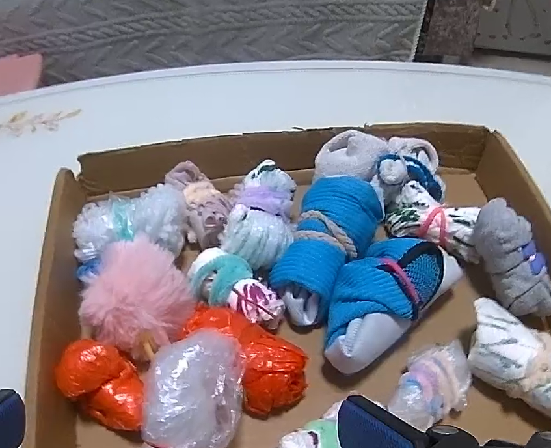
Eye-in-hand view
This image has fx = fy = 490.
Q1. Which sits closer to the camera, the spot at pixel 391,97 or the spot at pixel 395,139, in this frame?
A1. spot at pixel 395,139

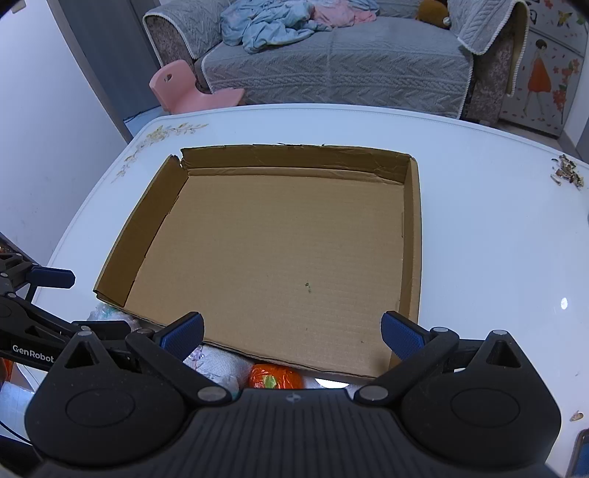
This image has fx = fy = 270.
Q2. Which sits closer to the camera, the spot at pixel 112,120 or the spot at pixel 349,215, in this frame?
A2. spot at pixel 349,215

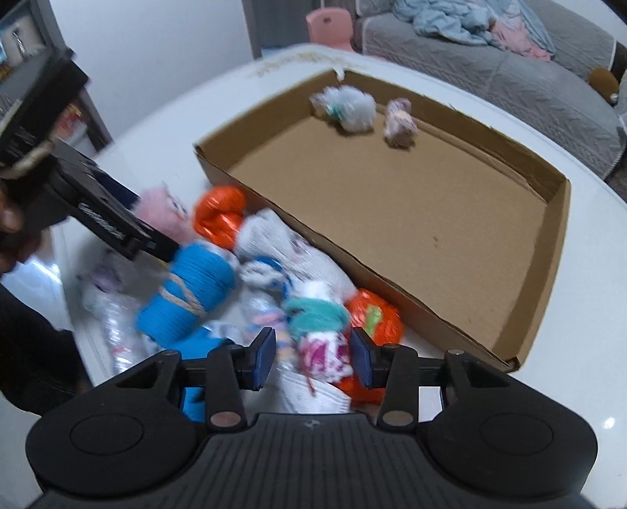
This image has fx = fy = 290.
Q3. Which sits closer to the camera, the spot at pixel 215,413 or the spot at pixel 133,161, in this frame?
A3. spot at pixel 215,413

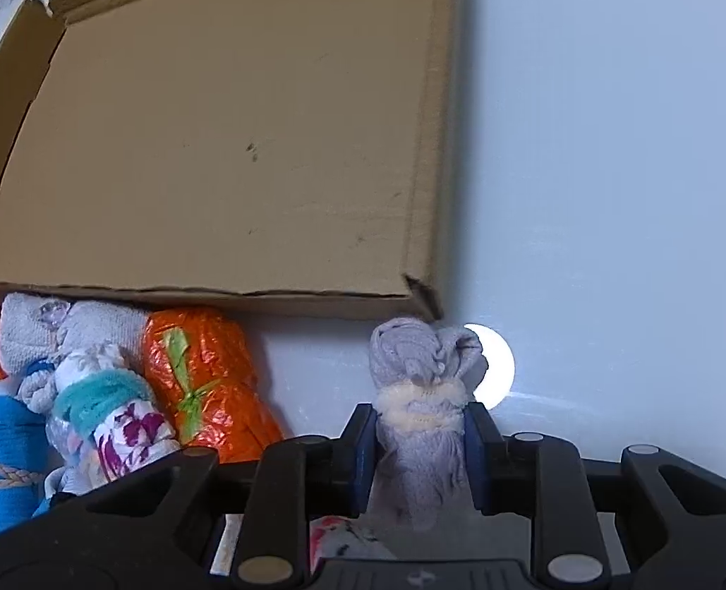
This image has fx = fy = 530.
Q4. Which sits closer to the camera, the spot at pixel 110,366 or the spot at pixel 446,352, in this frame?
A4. spot at pixel 446,352

